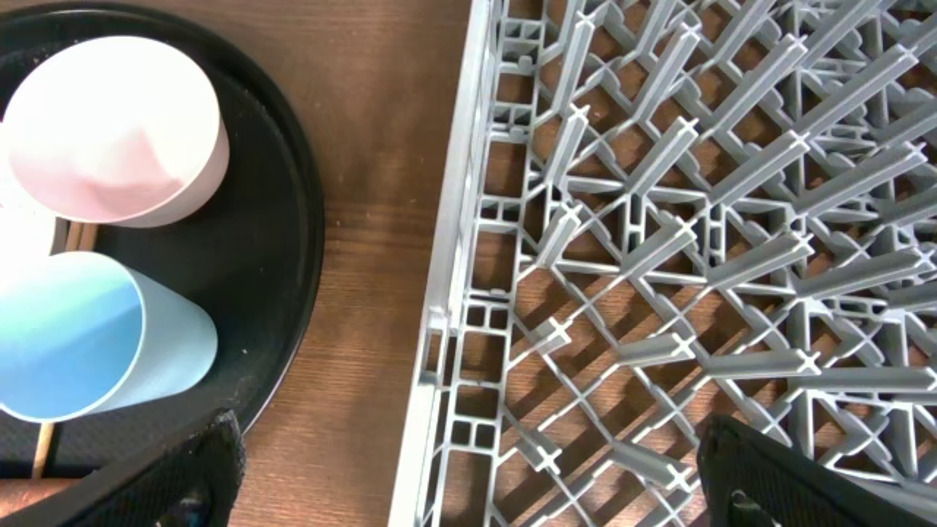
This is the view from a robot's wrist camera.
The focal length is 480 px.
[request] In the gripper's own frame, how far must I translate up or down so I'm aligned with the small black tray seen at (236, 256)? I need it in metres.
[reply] down 0.055 metres
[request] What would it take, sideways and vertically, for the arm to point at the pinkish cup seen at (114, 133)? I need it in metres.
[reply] left 0.241 metres, up 0.017 metres
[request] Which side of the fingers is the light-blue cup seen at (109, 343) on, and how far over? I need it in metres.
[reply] left 0.204 metres
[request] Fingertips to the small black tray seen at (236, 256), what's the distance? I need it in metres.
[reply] 0.266 metres
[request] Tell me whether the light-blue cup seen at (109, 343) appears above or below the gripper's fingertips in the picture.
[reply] above
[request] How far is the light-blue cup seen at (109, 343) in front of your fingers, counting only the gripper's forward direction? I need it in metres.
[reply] 0.153 metres
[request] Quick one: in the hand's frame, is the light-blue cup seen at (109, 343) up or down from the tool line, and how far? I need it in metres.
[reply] down 0.083 metres
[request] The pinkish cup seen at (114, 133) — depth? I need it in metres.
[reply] 0.322 metres
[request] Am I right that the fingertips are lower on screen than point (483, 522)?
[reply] no
